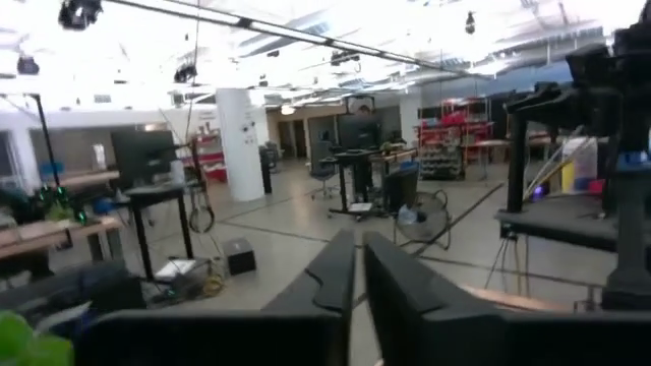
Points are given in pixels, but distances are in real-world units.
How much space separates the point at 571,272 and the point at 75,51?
537.4cm

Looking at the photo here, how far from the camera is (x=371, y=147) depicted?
168.52 inches

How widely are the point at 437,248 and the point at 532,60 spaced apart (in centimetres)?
368.8

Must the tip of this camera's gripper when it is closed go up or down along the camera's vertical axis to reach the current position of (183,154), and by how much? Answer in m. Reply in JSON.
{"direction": "up", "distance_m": 0.339}

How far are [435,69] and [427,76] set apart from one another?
0.529 feet

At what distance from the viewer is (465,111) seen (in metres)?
5.150

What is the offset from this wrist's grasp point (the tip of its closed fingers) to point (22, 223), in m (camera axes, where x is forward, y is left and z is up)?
(2.191, 2.168, -0.245)

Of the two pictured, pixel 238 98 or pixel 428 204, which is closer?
pixel 428 204

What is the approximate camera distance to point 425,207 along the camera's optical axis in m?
3.617

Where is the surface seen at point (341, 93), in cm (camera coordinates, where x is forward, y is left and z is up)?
(545.2, -21.5, 153.8)

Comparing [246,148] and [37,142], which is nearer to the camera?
[37,142]

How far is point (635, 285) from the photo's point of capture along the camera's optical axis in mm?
587

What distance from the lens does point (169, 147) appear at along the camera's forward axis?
123.77 inches

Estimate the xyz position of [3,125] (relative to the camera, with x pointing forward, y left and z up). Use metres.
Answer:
(3.349, 3.334, 0.619)

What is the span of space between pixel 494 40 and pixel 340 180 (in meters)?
3.227

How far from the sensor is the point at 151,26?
3774 mm

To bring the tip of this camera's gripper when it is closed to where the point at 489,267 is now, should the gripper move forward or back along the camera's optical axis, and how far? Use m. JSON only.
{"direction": "forward", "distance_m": 2.547}

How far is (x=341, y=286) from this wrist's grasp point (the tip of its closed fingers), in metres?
0.042

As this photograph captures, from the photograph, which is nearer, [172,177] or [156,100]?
[172,177]

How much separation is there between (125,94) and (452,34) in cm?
472.8

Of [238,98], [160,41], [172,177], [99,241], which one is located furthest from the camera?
[238,98]

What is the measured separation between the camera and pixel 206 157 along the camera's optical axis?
5.452 meters

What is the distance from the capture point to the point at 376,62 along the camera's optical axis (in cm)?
528.5

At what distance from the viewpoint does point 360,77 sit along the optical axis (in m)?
5.362

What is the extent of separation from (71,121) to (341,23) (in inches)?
139.96

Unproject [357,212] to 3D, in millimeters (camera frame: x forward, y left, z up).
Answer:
(4288, -380, -353)

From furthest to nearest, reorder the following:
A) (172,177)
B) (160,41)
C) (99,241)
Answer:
(160,41) > (172,177) > (99,241)
